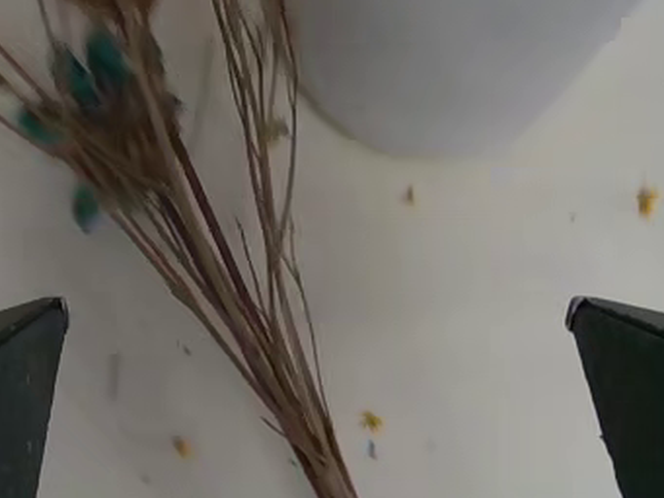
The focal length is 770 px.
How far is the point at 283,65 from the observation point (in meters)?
0.21

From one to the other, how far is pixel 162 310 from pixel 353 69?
0.252 ft

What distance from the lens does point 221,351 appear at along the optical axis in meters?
0.19

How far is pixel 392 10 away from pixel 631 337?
0.10 meters

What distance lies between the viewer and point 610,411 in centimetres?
9.9

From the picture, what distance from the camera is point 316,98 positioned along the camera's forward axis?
0.21 m

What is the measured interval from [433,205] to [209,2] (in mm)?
84

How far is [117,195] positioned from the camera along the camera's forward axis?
0.639ft

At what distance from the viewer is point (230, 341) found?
191 millimetres

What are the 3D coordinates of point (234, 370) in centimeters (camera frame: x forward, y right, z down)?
(18.9, -2.4, 3.0)

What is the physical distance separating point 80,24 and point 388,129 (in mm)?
86

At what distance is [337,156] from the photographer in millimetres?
212

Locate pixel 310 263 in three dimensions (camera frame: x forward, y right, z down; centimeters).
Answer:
(20.1, -0.6, 0.4)

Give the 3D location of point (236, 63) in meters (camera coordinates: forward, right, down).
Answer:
(0.211, -0.027, -0.051)

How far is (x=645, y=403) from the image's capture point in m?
0.09

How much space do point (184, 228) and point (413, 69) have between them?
69mm

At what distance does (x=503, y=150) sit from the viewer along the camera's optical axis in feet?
0.73

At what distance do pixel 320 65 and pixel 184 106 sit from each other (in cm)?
3.8
